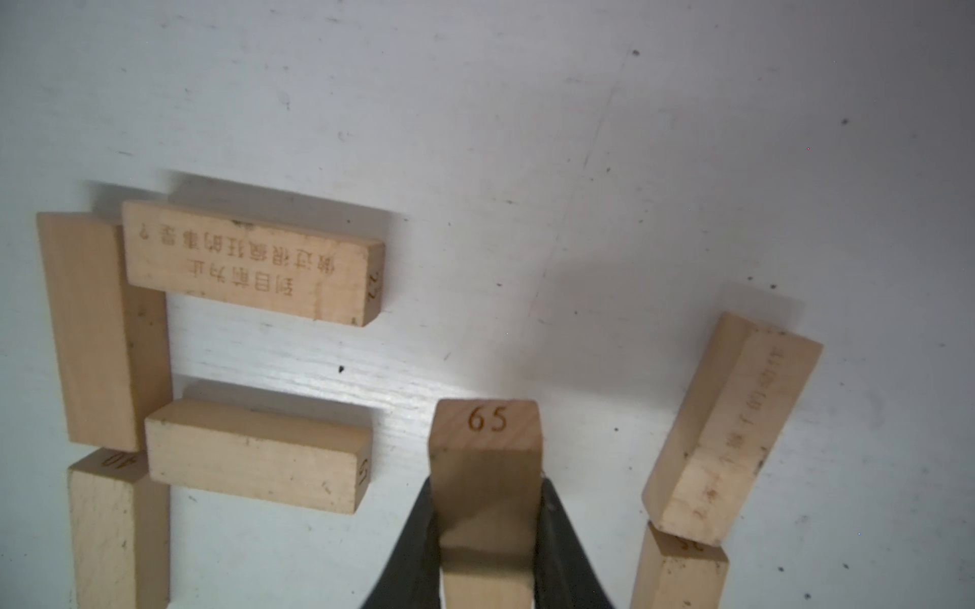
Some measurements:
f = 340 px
Prompt: If the image is split into two equal columns numbered 0 and 1 from the right, which holds the building blocks, column 1 or column 0?
Response: column 1

Prompt: Moving the building blocks which way, left or right, would make it less off-centre in the picture?
Response: right

Prompt: Moving your eyes downward from the top of the picture, which do you hit first: the building blocks or the light-tan wooden block located at <485, 438>?
Response: the building blocks

Prompt: Looking from the bottom of the picture upward, is the light-tan wooden block located at <485, 438> seen earlier than the building blocks?
Response: yes

